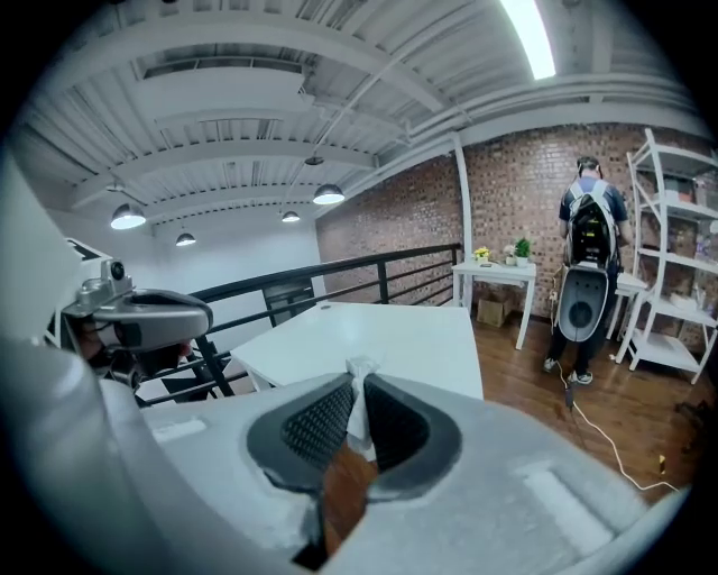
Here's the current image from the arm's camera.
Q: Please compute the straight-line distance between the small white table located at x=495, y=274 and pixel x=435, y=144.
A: 6.8 ft
